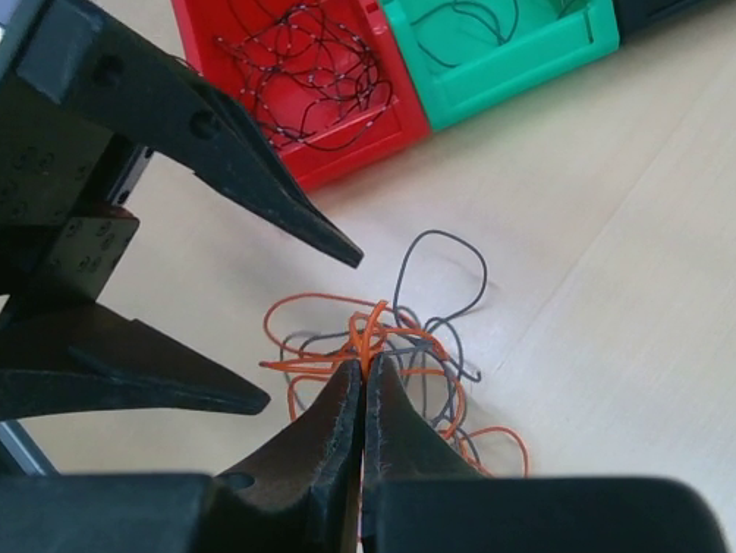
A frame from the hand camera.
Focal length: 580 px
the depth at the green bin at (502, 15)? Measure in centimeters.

39.9 centimeters

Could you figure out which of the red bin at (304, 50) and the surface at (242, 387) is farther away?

the red bin at (304, 50)

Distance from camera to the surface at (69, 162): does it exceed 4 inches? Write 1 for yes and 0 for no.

1

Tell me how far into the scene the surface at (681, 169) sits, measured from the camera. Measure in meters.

0.330 meters

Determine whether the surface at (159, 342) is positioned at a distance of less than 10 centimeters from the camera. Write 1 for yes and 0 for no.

0

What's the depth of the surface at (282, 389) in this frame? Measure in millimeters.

352 millimeters

